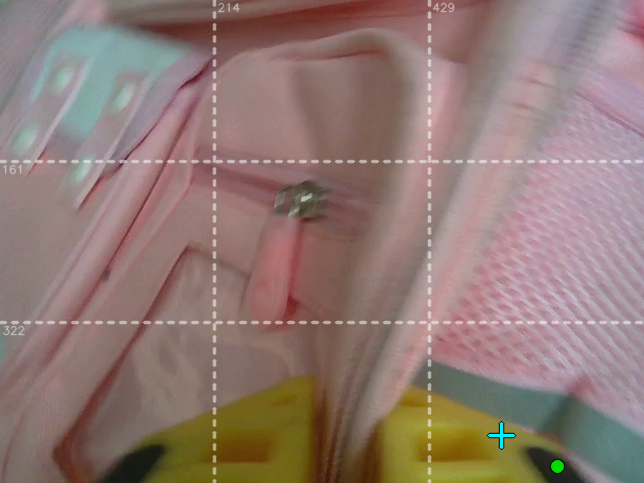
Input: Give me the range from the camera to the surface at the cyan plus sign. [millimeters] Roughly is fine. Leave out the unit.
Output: 67
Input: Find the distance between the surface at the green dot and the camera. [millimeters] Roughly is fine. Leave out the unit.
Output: 59
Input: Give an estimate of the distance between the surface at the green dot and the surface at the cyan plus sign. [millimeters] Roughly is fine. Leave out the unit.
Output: 9
